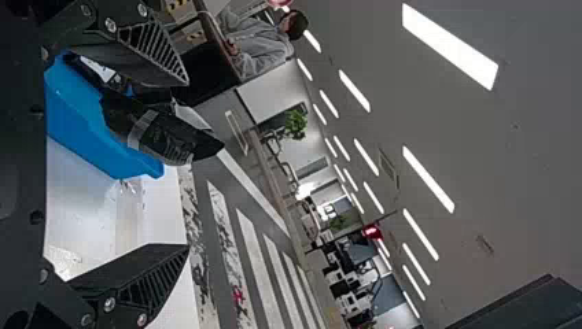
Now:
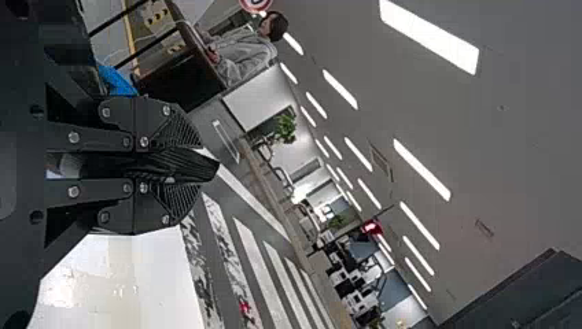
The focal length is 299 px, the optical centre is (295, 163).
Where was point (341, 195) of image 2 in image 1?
[345, 196]
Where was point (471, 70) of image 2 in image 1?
[488, 85]
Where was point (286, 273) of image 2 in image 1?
[282, 268]
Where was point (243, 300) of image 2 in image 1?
[238, 291]
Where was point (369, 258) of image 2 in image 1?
[367, 261]
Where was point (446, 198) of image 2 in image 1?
[450, 209]
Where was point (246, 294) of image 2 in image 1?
[241, 284]
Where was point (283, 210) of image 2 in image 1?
[286, 205]
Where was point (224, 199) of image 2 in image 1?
[228, 188]
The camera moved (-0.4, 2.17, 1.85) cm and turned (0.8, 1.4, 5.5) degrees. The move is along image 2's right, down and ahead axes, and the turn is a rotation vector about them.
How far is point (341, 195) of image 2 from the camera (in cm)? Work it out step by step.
Same point in image 1: (345, 196)
Lens distortion: small
Corrected for the turn = (345, 196) rotated by (-0.8, -1.4, -5.5) degrees = (341, 196)
Shift in y = 196 - 195 = 1 px, too small to triangulate
Depth by eye ~ 843.0 cm
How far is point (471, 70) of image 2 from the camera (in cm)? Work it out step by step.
Same point in image 1: (488, 85)
Lens distortion: small
Corrected for the turn = (488, 85) rotated by (-0.8, -1.4, -5.5) degrees = (469, 73)
Shift in y = 73 - 70 = 3 px, too small to triangulate
Depth by eye ~ 241.5 cm
